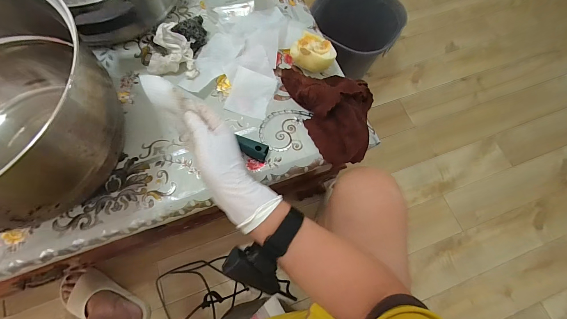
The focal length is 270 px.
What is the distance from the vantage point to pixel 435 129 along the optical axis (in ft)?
3.00

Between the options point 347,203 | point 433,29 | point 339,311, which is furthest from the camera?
point 433,29

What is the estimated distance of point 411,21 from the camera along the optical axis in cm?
106.1

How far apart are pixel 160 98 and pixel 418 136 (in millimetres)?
834

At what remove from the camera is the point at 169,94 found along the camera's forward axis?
35.0cm

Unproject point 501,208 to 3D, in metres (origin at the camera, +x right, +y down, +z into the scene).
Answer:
(0.652, 0.147, 0.818)

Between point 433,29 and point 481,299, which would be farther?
point 433,29

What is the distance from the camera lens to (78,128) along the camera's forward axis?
0.983ft

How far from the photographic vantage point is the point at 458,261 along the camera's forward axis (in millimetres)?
801

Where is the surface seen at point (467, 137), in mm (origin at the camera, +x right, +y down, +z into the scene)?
(607, -72, 900)

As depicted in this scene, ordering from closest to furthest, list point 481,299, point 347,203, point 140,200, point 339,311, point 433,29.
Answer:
point 339,311 < point 347,203 < point 140,200 < point 481,299 < point 433,29

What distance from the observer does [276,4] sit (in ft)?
1.84

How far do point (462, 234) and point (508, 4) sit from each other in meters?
1.05

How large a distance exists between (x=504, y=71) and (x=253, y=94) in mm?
1009

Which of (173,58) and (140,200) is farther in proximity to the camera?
(173,58)

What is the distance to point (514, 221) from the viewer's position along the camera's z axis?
81.3 cm

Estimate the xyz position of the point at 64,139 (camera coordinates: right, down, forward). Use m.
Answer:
(-0.231, -0.021, 0.287)

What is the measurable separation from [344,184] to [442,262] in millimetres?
618

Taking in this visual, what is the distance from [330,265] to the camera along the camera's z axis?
0.31 m

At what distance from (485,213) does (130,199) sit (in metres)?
0.96

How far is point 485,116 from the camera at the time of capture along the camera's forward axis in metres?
0.91

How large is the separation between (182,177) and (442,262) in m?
0.78

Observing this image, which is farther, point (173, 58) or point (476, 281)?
point (476, 281)
